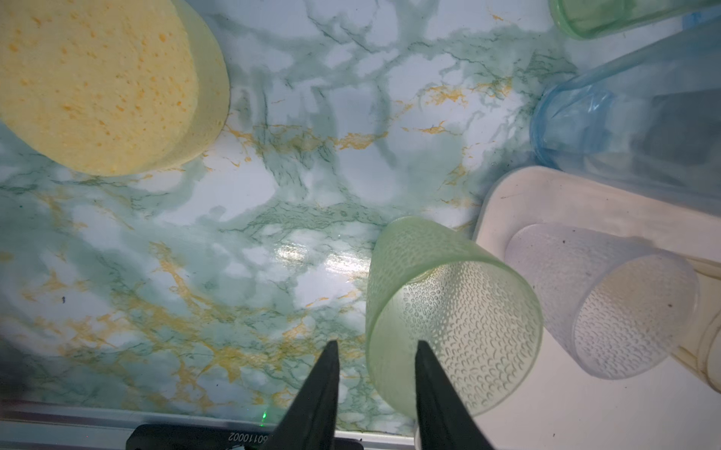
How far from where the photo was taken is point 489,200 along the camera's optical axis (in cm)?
17.6

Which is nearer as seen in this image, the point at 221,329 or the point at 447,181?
the point at 447,181

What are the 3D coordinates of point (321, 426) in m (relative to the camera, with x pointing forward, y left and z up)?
(0.073, 0.010, -0.051)

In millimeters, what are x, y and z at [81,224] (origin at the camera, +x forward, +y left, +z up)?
(187, 191, 1)

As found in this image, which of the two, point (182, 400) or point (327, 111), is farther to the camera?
point (182, 400)

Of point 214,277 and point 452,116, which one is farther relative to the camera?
point 214,277

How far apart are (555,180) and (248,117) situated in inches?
8.88

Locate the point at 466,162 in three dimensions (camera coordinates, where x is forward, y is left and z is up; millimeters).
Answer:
(183, -79, 44)

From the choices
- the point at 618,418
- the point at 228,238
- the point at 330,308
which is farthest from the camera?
the point at 618,418

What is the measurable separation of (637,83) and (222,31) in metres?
0.224

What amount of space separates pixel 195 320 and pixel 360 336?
131 mm

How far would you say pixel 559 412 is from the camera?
0.255 metres

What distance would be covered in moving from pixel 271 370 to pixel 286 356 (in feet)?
0.058

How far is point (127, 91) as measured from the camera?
0.133 meters

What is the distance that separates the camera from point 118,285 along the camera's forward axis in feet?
0.659

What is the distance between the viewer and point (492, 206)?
0.187m

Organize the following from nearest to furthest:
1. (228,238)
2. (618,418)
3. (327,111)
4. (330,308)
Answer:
(327,111)
(228,238)
(330,308)
(618,418)

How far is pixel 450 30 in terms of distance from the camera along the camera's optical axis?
15.7 centimetres

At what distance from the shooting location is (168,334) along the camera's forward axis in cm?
21.4

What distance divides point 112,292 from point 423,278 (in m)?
0.234

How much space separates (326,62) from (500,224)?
0.553 ft

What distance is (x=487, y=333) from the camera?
132mm

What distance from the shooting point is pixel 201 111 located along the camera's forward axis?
0.141 metres
